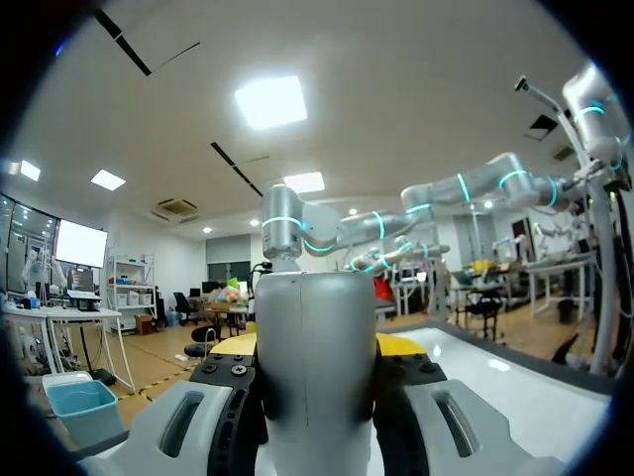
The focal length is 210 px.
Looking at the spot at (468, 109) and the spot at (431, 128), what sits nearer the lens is the spot at (468, 109).
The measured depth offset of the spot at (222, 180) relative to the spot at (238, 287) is 0.67 meters.
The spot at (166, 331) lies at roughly 3.21 meters from the camera.
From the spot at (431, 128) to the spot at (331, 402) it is 2.87 meters.
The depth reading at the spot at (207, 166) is 2.48 meters.
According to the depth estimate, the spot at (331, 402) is 0.07 meters from the camera.
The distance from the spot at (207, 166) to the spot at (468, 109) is 3.44 meters.
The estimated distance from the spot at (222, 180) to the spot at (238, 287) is 1.75 meters.
